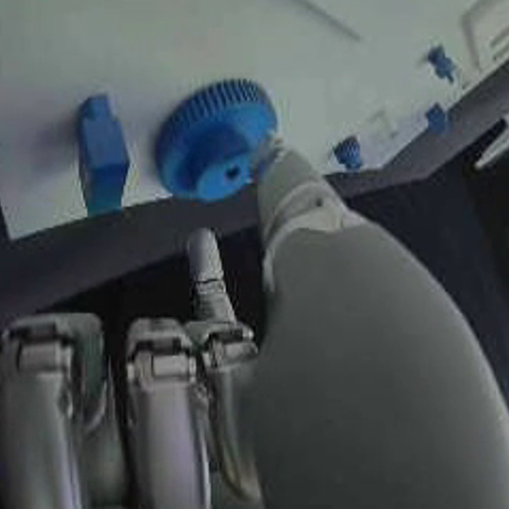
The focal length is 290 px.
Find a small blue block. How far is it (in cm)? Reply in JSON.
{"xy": [103, 150], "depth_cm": 7.3}
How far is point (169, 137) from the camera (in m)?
0.11
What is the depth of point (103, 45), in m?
0.06
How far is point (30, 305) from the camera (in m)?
0.16
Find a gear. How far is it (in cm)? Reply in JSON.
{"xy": [218, 139], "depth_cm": 11.3}
